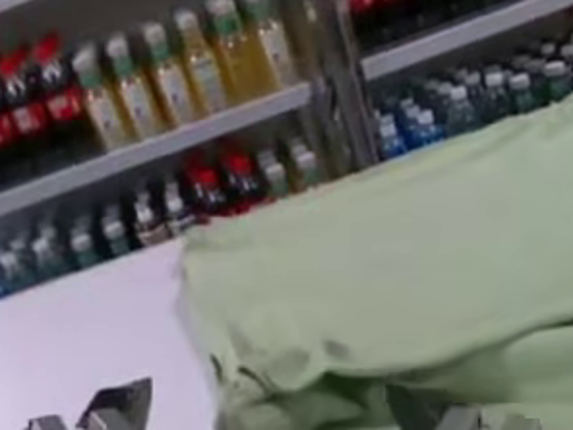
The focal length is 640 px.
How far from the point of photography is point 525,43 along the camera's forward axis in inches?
61.80

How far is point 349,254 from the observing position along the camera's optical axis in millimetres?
421

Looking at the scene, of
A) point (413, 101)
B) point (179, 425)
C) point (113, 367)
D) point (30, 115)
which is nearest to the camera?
point (179, 425)

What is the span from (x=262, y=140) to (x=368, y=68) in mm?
315

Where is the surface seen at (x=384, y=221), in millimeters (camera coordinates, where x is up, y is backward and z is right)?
(-5, -446, 66)

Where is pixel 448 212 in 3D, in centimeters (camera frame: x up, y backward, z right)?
(0.2, -43.4, 10.7)

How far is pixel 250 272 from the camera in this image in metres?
0.431

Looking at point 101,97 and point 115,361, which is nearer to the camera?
point 115,361

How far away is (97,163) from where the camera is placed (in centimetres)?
123.8

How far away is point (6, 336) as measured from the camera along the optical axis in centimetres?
43.8

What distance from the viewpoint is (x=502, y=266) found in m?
0.362

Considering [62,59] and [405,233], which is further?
[62,59]

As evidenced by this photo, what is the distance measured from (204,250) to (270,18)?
874 millimetres

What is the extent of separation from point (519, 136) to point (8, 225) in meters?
1.254

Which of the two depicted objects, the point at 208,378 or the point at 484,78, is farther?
the point at 484,78

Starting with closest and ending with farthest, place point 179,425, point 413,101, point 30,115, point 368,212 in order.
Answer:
1. point 179,425
2. point 368,212
3. point 30,115
4. point 413,101

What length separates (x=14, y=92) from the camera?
1174 millimetres

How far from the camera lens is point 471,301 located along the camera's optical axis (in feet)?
1.120

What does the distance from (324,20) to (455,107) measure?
364mm

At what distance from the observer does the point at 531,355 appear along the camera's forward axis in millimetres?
288

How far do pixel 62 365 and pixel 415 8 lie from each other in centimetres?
112.8

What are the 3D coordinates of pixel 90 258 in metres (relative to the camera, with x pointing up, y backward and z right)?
(-0.091, -1.291, -0.409)

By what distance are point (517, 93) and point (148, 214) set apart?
0.806 metres
